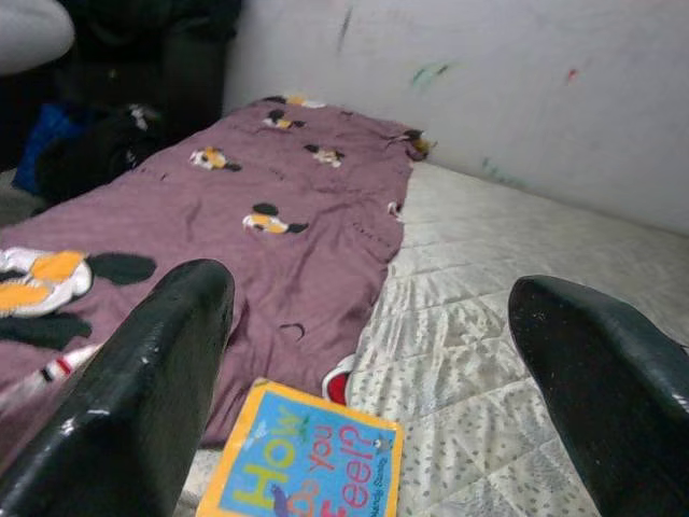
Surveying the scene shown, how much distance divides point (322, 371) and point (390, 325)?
0.185 meters

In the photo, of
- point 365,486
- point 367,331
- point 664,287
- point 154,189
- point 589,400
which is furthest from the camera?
point 664,287

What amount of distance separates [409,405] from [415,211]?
65.4cm

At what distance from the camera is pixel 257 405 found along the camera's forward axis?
0.502m

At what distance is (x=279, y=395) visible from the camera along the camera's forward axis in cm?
51.8

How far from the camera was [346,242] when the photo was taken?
890 mm

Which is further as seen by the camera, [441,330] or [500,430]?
[441,330]

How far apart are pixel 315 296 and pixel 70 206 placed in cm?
49.8

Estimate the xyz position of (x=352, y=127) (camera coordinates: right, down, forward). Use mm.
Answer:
(23, -444, 1469)

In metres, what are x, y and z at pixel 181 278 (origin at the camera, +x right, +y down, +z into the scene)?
(-0.032, 0.004, 0.086)

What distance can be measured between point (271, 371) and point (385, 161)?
0.971 metres

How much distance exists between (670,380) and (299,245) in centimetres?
78.8

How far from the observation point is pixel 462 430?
0.573 m

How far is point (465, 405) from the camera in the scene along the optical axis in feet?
2.004

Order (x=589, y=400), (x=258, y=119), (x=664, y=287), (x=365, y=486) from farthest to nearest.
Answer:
(x=258, y=119), (x=664, y=287), (x=365, y=486), (x=589, y=400)

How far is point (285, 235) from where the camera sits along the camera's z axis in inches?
34.12

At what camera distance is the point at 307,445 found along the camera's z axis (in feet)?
1.579

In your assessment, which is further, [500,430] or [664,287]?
[664,287]

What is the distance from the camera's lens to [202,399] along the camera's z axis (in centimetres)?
8.4

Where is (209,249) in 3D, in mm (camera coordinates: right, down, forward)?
(-239, -18, 767)

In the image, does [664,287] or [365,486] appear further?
[664,287]

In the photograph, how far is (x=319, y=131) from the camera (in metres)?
1.395

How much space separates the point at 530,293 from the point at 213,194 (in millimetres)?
926
